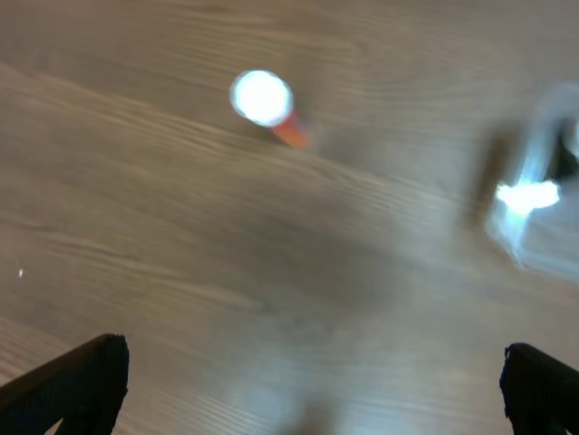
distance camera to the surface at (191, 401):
43.5 centimeters
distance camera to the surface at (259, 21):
40.9 centimeters
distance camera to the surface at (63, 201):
45.8 centimeters
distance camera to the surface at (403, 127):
38.3 centimeters
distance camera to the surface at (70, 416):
8.1 centimeters
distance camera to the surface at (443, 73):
37.5 centimeters
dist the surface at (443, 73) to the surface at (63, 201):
43.3 centimeters
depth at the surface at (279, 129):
32.5 centimeters
